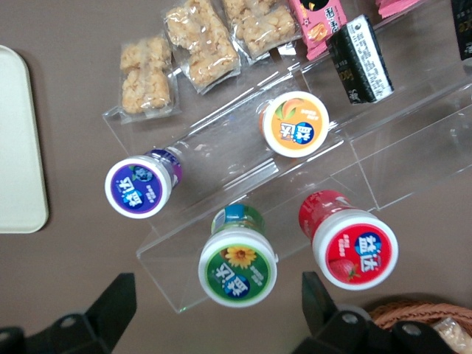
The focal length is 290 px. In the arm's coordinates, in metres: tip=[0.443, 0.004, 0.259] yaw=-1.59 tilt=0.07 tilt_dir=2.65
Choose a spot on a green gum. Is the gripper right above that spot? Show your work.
Green gum: at (237, 266)
Where the gripper would land: (226, 246)
Error right in the image: about 0.007 m
Error up in the image: about -0.014 m
Image right, in the arm's axes = (cos(yaw), sin(yaw)) = (cos(-1.59), sin(-1.59)) = (-0.019, -1.000)
Image up, in the arm's axes = (-sin(yaw), cos(yaw)) = (1.000, -0.019)
Move = error right * image right + error up * image up = 0.007 * (-0.019, -1.000) + (-0.014) * (1.000, -0.019) = (-0.014, -0.007) m
Target = tip + move = (0.443, 0.004) + (-0.014, -0.007) = (0.429, -0.003) m
Length of the move = sqrt((-0.014)^2 + (-0.007)^2) = 0.016 m
Lined up (within 0.02 m)? 0.016 < 0.02, so yes
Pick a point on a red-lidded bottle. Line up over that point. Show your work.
Red-lidded bottle: at (354, 248)
Where the gripper would land: (226, 246)
Error right in the image: about 0.086 m
Error up in the image: about -0.003 m
Image right, in the arm's axes = (cos(yaw), sin(yaw)) = (cos(-1.59), sin(-1.59)) = (-0.019, -1.000)
Image up, in the arm's axes = (-sin(yaw), cos(yaw)) = (1.000, -0.019)
Move = error right * image right + error up * image up = 0.086 * (-0.019, -1.000) + (-0.003) * (1.000, -0.019) = (-0.005, -0.086) m
Target = tip + move = (0.443, 0.004) + (-0.005, -0.086) = (0.438, -0.082) m
Length of the move = sqrt((-0.005)^2 + (-0.086)^2) = 0.086 m
Already lined up (within 0.02 m)? 0.086 >= 0.02, so no
